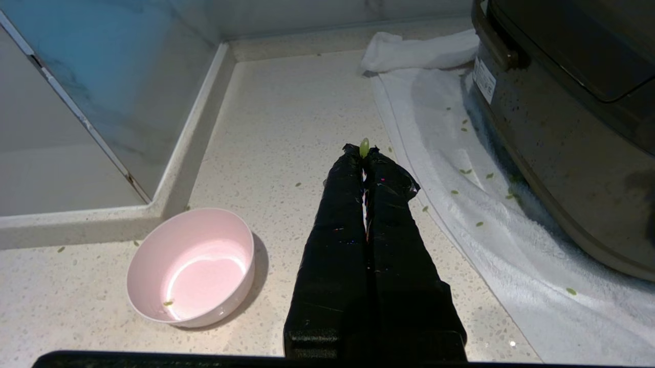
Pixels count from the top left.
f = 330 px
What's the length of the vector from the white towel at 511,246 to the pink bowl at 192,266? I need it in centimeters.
32.9 cm
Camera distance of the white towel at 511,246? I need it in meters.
0.327 m
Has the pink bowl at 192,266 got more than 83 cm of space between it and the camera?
No
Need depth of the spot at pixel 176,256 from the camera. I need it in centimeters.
35.0 cm
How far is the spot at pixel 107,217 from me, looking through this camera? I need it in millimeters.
361 mm
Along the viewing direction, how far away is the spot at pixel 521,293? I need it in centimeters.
29.6 cm
